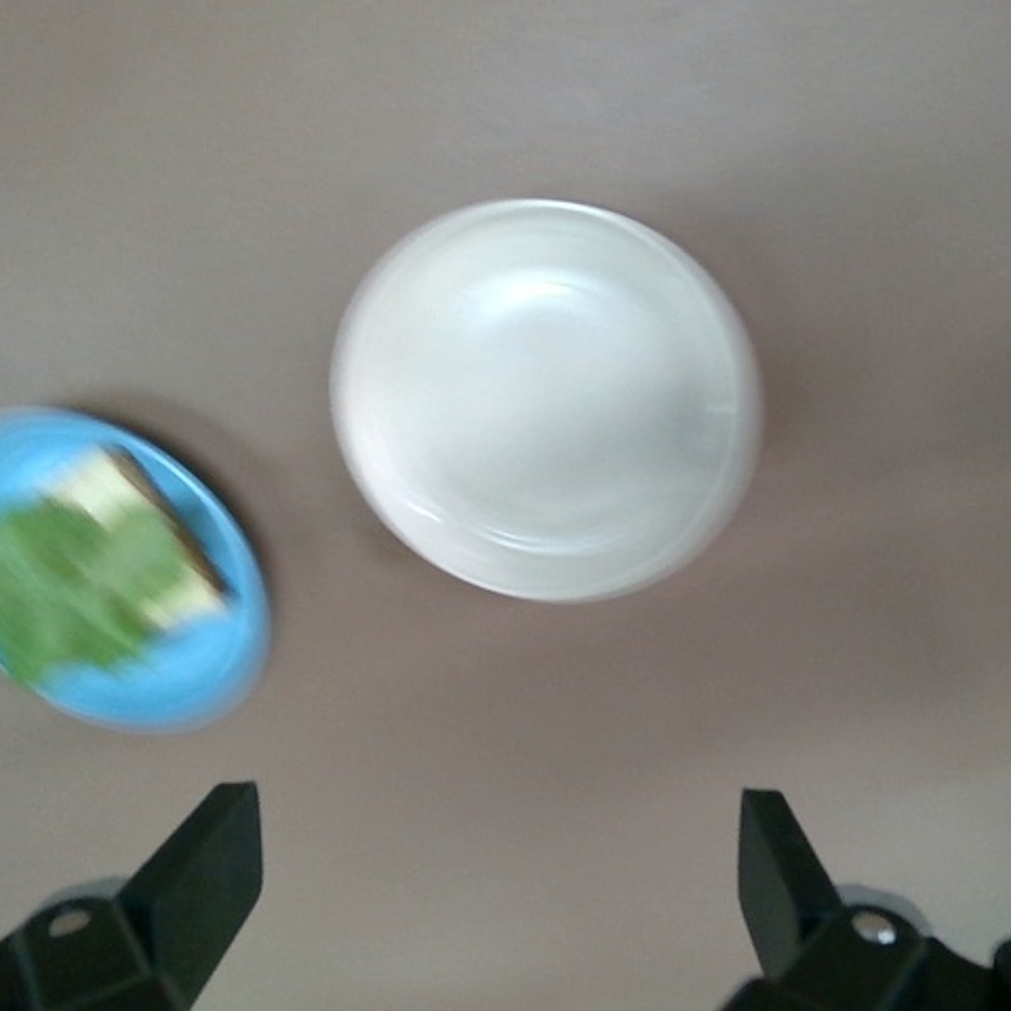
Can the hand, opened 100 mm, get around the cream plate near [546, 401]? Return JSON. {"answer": false}
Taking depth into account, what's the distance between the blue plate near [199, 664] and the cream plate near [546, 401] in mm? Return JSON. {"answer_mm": 271}
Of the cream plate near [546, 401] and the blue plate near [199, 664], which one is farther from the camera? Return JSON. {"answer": "blue plate"}
